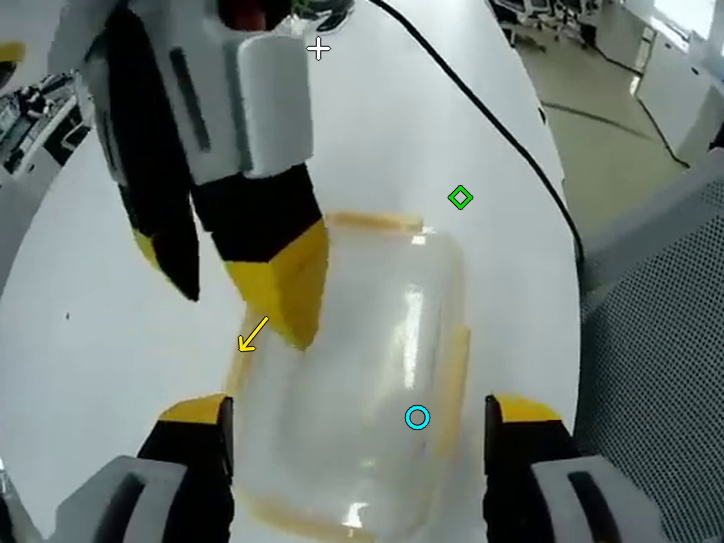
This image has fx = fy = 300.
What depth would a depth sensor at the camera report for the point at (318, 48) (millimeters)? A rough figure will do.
465
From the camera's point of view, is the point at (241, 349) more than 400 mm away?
Nope
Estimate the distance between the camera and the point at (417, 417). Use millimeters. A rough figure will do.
190
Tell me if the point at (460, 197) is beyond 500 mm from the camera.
Nope
